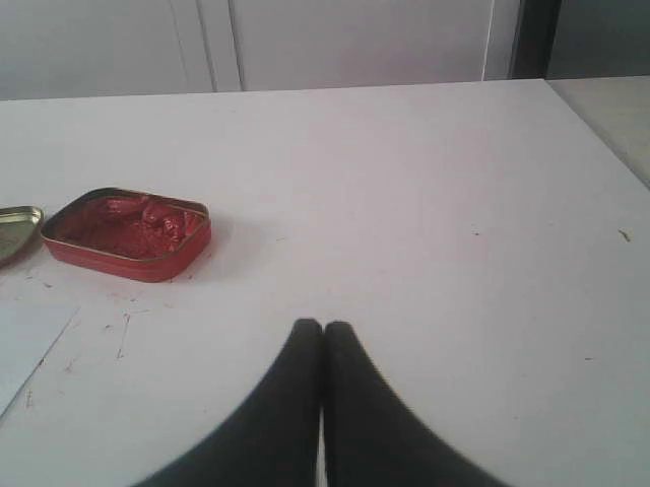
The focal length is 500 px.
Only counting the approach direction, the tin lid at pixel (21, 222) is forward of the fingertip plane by 23.1 centimetres.
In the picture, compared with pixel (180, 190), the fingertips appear lower.
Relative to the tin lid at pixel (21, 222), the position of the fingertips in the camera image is lower.
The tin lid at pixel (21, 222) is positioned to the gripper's left.
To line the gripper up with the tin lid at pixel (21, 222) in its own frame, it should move 20.7 centimetres to the left and 5.0 centimetres down.
